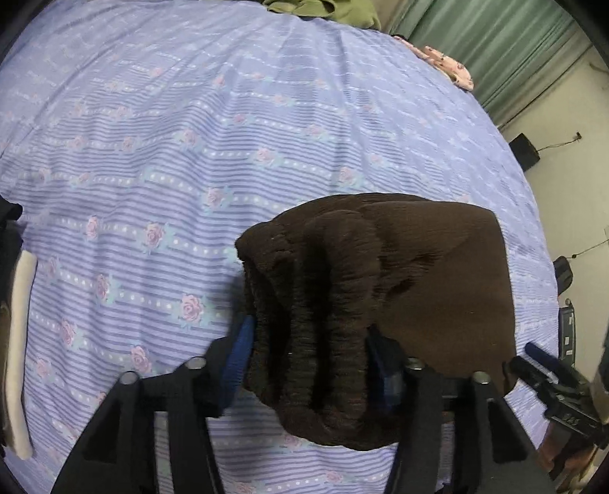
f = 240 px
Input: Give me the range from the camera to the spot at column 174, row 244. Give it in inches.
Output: ~7.3 inches
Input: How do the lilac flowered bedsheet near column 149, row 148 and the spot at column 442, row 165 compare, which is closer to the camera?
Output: The lilac flowered bedsheet near column 149, row 148
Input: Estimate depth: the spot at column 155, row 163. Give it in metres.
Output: ~0.200 metres
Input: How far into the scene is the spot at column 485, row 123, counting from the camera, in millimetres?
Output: ~673 millimetres
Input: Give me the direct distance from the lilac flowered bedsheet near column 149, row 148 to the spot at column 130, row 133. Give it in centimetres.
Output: ~4.6 centimetres
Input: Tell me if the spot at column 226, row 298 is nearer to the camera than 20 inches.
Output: Yes
